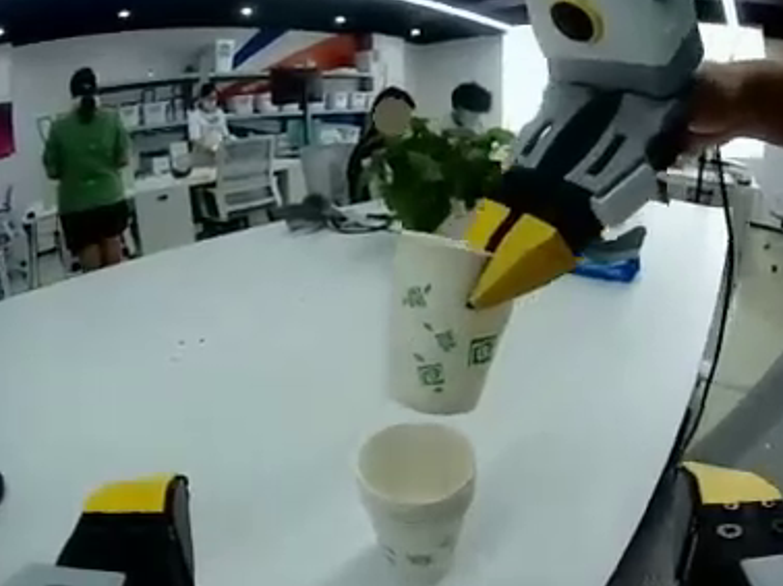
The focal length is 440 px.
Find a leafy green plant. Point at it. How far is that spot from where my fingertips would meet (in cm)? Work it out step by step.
Where the fingertips would meet: pixel (419, 441), depth ≈ 12.4 cm
Leafy green plant: pixel (425, 170), depth ≈ 83.1 cm
Ahead = object depth − fingertip depth = 83.1 − 12.4 = 70.7 cm
Right of the fingertips ≈ -0.2 cm
Down from the fingertips ≈ -24.6 cm
Total distance = √(ahead² + right² + down²) = √(70.7² + (-0.2)² + (-24.6)²) = 74.9 cm
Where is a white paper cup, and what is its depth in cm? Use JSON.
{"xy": [415, 469], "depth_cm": 24.8}
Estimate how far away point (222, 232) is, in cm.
298.2
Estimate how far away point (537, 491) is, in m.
0.342
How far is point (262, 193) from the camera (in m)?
3.022
